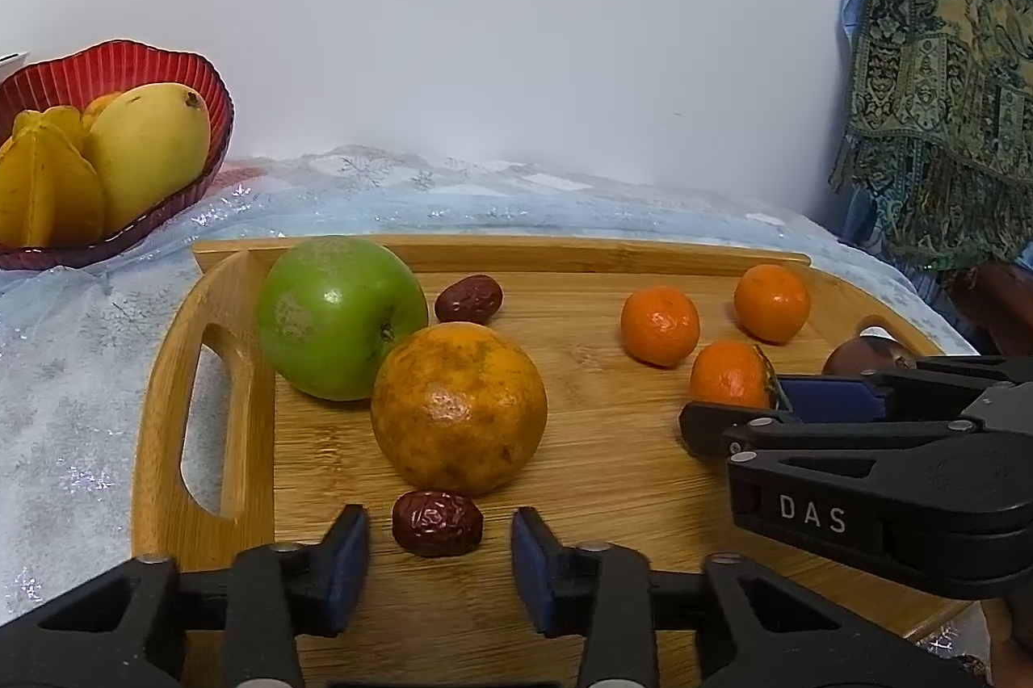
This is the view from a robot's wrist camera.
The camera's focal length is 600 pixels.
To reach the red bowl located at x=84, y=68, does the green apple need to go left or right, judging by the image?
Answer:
Left
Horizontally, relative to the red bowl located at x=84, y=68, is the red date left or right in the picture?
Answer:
Right
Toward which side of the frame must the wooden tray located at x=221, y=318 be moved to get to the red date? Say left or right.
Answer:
Right
